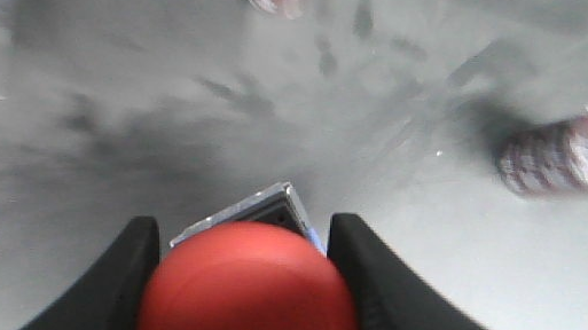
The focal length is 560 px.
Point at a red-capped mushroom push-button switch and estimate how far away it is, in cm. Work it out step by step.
Pixel: (247, 323)
Opposite edges: (142, 297), (351, 297)
Size in pixels = 351 − 142 = 209 px
Physical size ≈ 3.5 cm
Depth = focal length × physical size / size in pixels = 560 × 3.5 / 209 = 9.4 cm
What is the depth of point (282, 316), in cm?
9.0
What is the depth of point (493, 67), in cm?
24.7
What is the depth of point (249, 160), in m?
0.24
